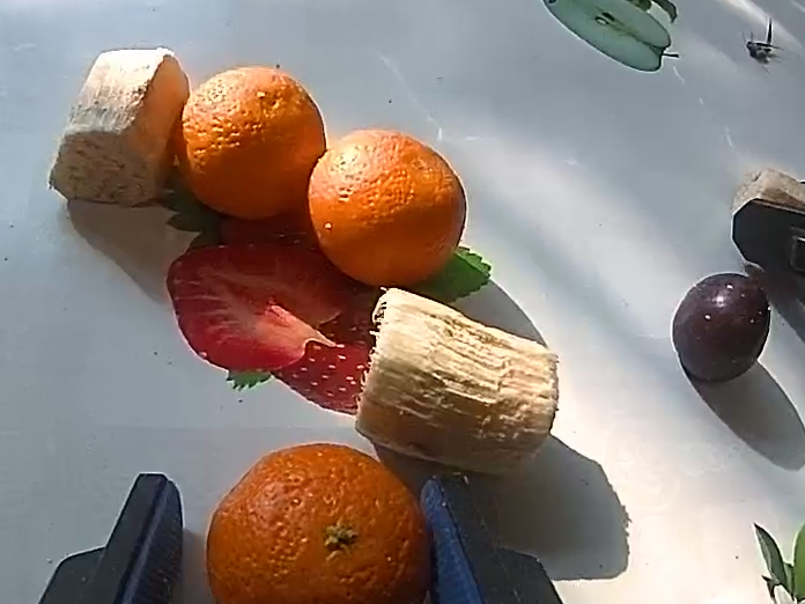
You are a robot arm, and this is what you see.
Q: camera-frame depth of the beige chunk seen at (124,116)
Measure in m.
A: roughly 0.145 metres
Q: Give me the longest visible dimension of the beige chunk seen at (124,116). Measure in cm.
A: roughly 3.6 centimetres
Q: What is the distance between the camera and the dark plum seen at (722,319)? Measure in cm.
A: roughly 14.8 centimetres
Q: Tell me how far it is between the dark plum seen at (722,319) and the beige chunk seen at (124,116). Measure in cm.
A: roughly 14.4 centimetres
